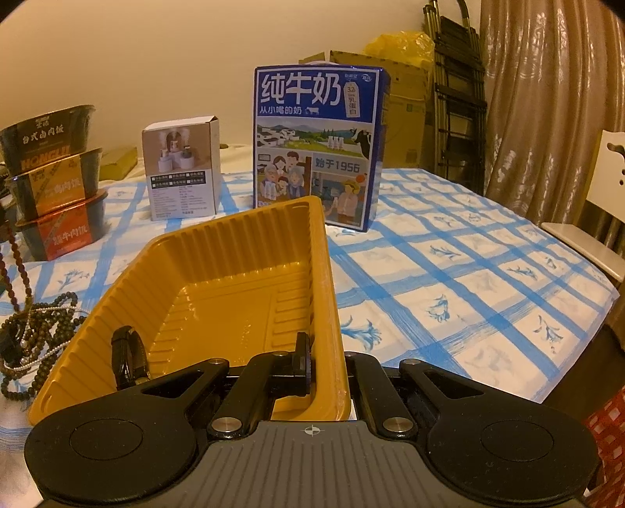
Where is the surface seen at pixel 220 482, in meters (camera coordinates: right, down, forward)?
(-0.016, 0.037, 0.039)

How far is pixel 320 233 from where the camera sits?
0.669 feet

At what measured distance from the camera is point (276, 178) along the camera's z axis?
51.0 cm

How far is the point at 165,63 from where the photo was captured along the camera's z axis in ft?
2.967

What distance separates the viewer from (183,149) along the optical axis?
455 mm

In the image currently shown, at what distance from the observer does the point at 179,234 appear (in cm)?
27.8

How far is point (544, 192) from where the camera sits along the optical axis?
1.144 m

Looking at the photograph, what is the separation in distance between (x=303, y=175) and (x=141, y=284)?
338 millimetres

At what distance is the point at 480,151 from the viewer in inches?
59.41

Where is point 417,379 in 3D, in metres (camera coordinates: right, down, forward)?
(0.030, 0.031, 0.075)

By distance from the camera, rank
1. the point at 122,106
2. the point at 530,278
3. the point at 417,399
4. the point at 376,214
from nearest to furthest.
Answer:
the point at 417,399 < the point at 530,278 < the point at 376,214 < the point at 122,106

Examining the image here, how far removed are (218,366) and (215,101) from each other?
4.354 ft

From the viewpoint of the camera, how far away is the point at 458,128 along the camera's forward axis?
1.398 m

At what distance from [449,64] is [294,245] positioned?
5.446ft

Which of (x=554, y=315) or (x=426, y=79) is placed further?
(x=426, y=79)

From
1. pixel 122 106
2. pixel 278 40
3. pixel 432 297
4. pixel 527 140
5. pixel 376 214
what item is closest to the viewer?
pixel 432 297

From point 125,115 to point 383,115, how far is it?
1.162m

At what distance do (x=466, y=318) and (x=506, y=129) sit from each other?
1.639 meters

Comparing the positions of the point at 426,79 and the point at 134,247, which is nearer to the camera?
the point at 134,247

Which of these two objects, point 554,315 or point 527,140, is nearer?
point 554,315

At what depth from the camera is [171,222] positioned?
496 mm

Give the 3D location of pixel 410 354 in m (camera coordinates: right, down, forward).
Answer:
(0.093, 0.080, 0.258)

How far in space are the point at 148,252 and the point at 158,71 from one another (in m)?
1.171
